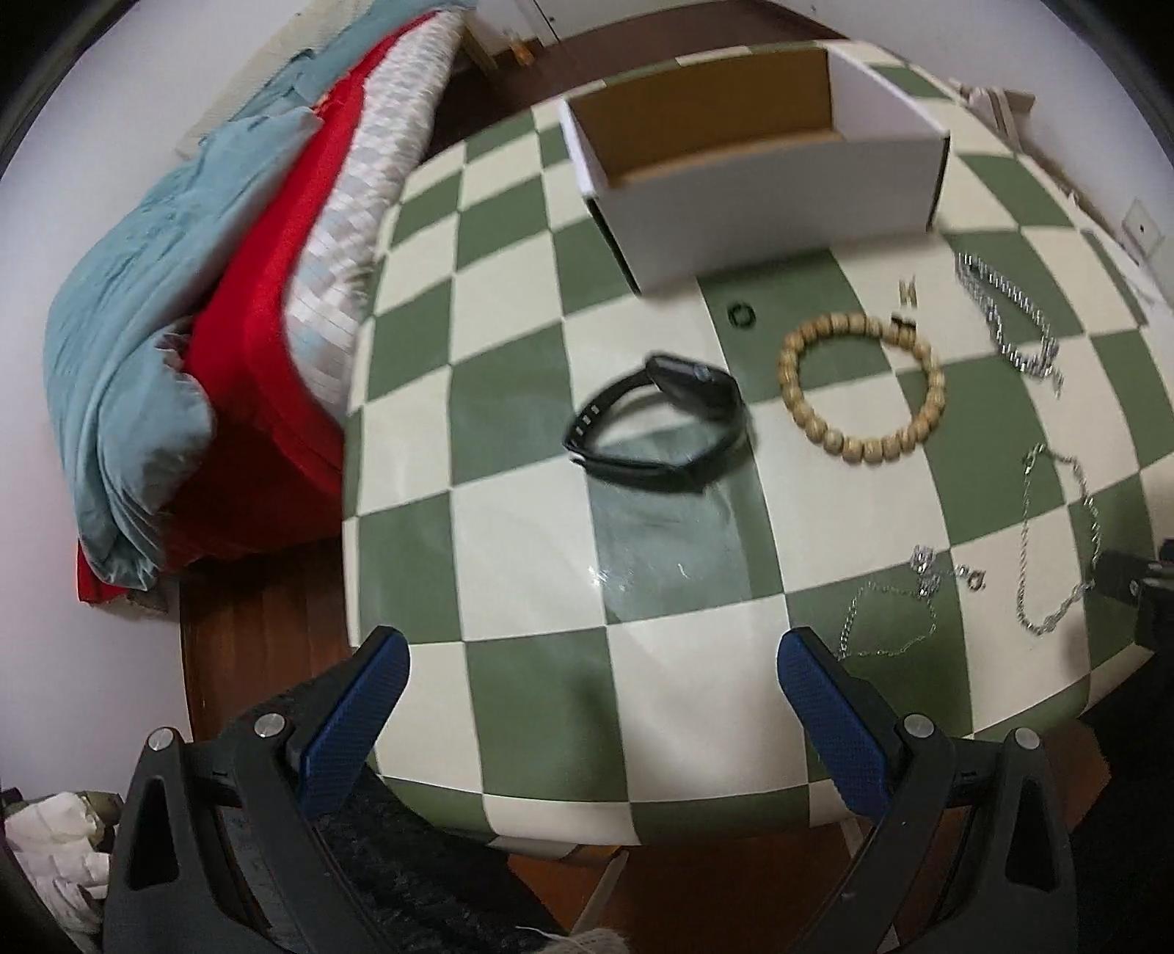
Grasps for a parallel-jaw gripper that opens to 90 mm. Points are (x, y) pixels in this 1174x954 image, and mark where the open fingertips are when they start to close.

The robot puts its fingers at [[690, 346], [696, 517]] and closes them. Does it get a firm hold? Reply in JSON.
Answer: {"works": true}

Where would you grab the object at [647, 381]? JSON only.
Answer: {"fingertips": [[630, 530], [683, 338]]}

